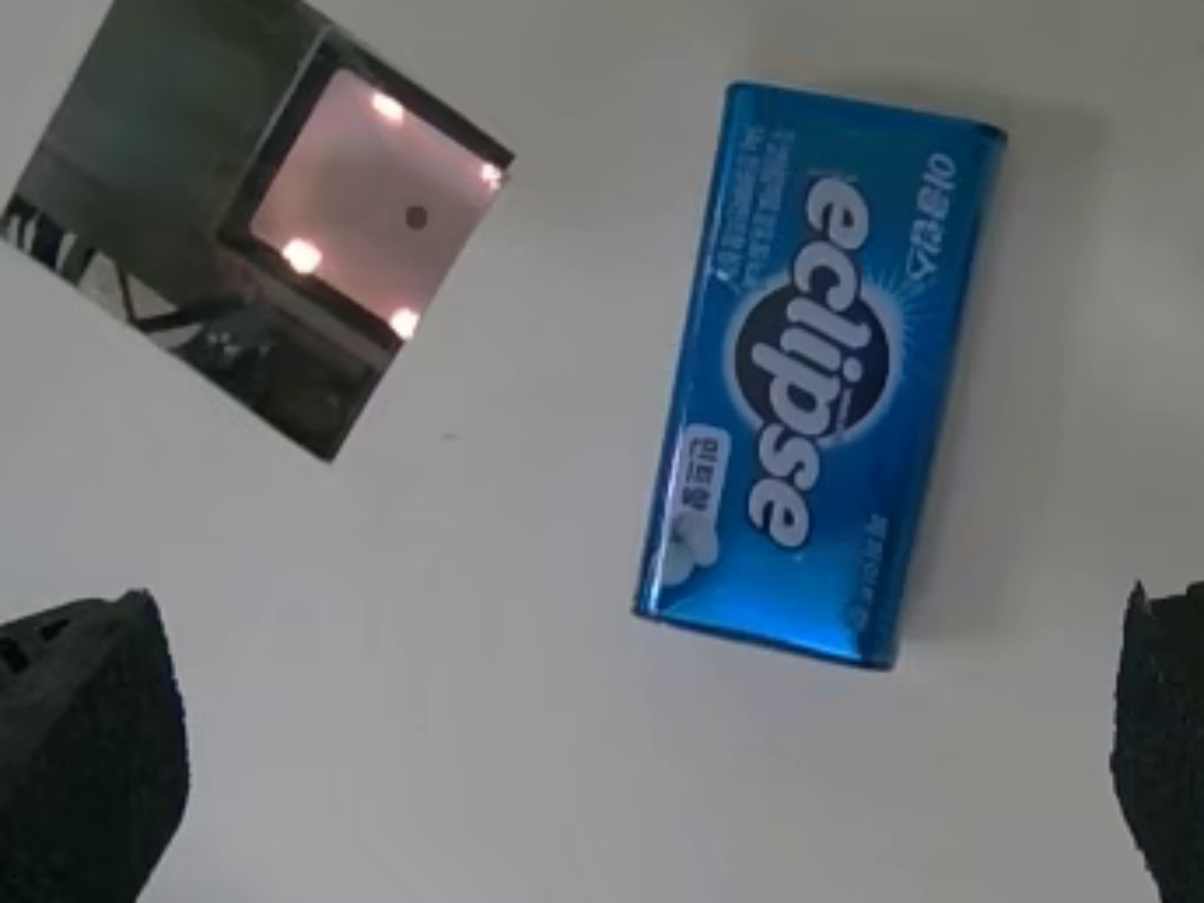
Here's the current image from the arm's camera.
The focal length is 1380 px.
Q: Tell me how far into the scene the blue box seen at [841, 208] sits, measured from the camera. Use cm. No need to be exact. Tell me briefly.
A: The camera is separated from the blue box seen at [841, 208] by 18 centimeters.
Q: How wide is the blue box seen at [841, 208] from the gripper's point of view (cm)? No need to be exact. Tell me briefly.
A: The physical width of the blue box seen at [841, 208] comes out to 4 centimeters.
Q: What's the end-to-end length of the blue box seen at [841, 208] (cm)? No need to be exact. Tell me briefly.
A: Judging from the image, the blue box seen at [841, 208] is about 7 centimeters long.
